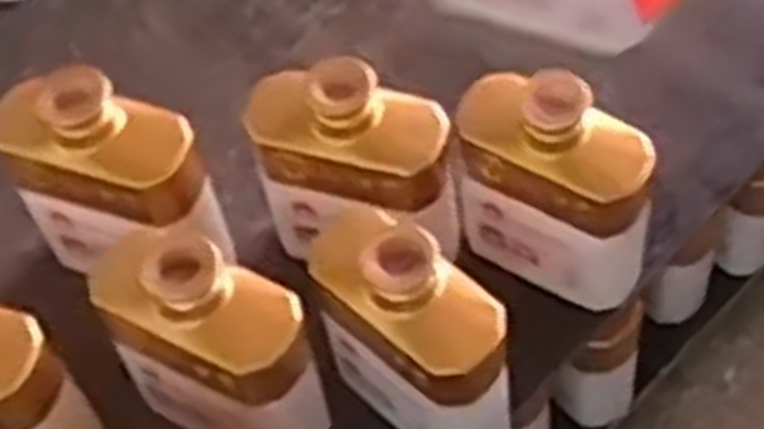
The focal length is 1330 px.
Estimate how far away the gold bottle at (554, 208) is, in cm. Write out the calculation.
Opposite edges: (566, 69), (566, 305)
Real size ≈ 13.7 cm
Size in the image = 305 - 69 = 236 px
Depth = focal length × real size / size in the image = 1330 × 13.7 / 236 = 77.2 cm
